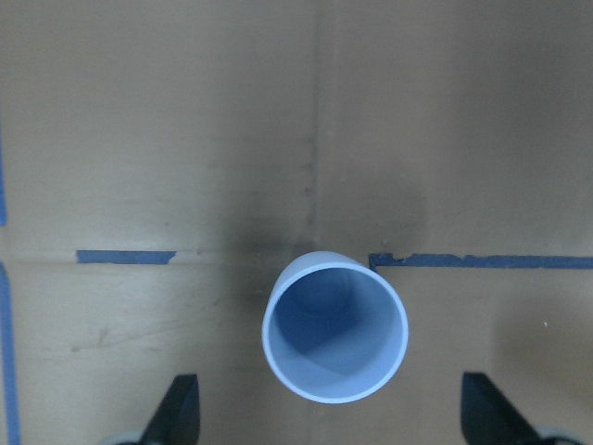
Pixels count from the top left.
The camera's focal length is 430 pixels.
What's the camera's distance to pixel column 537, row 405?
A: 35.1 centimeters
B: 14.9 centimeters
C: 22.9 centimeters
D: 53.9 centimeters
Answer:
A
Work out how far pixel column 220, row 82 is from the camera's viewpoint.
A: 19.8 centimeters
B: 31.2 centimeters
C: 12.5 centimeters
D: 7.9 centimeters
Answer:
B
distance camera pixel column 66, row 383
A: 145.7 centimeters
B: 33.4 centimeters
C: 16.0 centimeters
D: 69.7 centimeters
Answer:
B
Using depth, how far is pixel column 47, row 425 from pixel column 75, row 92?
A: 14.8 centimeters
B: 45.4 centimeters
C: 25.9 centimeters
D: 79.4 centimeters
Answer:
C
